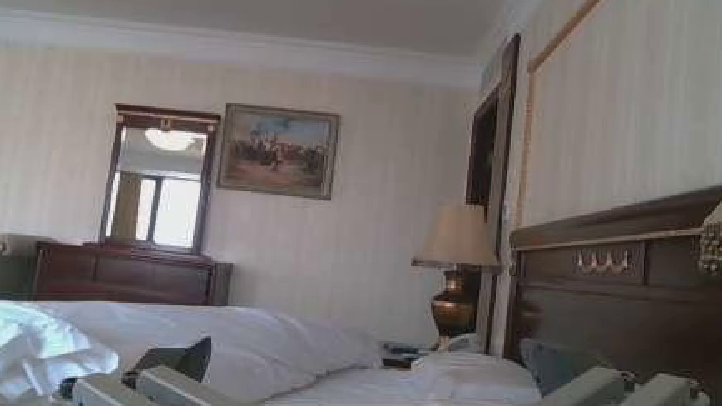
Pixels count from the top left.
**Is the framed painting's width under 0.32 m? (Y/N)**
N.

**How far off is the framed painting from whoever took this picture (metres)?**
4.44 m.

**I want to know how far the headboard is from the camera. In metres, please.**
1.67 m.

